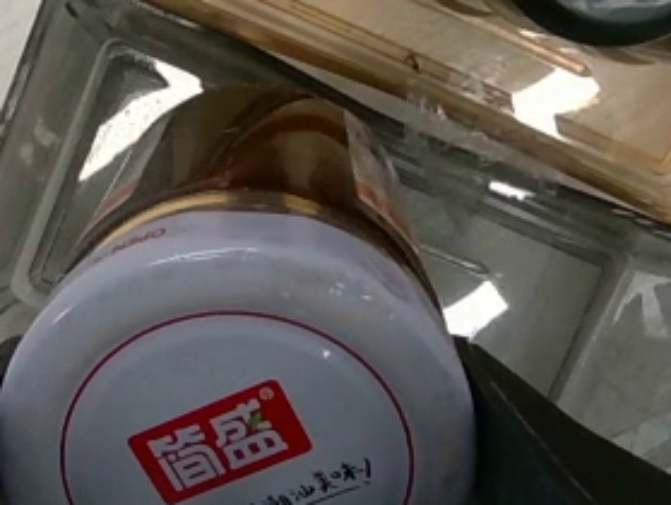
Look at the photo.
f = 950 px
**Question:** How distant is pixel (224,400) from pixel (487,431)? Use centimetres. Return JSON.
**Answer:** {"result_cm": 3.5}

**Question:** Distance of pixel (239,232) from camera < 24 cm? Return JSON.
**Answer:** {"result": true}

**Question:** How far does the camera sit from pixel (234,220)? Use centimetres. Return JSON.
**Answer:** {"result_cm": 11.0}

